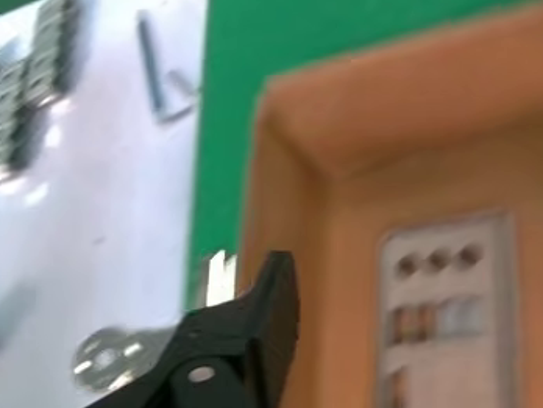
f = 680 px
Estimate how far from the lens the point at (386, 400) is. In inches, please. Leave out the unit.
9
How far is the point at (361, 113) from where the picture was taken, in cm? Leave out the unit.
26
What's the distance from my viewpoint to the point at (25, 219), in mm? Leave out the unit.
522
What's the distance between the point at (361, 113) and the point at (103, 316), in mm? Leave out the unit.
247
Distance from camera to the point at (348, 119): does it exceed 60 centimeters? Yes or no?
no
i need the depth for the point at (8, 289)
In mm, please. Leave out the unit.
499
